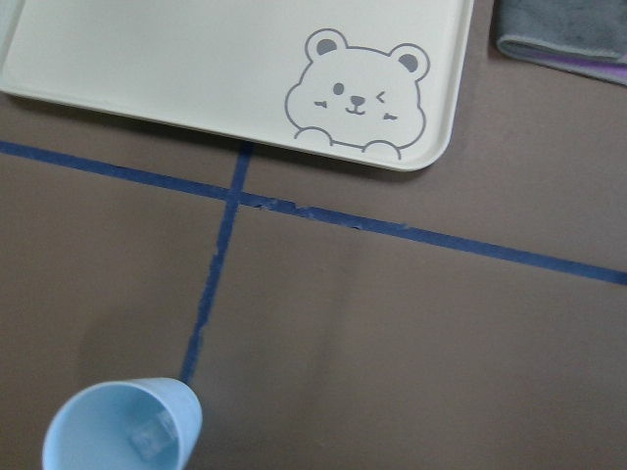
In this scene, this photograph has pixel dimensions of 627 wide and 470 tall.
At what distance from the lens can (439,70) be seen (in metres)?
0.369

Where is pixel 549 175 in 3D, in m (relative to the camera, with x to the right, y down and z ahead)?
(0.184, -0.046, 0.356)

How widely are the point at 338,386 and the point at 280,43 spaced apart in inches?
10.84

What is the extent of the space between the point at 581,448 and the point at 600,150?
227 millimetres

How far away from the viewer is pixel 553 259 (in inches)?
13.64

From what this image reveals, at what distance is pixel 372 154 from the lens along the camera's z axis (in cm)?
35.7

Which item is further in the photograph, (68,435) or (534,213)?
(534,213)

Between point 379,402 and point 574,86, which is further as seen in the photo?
point 574,86

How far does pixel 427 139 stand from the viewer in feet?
1.180

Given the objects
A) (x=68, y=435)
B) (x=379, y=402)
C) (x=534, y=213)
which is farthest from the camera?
(x=534, y=213)

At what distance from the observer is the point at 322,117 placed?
36.3 centimetres

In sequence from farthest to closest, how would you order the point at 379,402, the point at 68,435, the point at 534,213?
the point at 534,213 → the point at 379,402 → the point at 68,435

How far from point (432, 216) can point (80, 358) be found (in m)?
0.285

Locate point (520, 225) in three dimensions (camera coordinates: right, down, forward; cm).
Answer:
(15.9, -0.6, 35.0)

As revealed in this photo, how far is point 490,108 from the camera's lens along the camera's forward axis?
36.5cm

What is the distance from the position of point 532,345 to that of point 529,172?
0.133 m

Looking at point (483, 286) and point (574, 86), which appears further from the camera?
point (574, 86)

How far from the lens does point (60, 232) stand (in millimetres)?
350

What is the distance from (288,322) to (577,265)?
225mm

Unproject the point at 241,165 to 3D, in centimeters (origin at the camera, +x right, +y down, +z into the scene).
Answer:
(-5.8, -5.4, 35.8)

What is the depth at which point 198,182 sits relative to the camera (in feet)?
1.168

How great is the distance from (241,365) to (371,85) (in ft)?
0.793

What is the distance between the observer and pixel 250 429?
0.327 metres
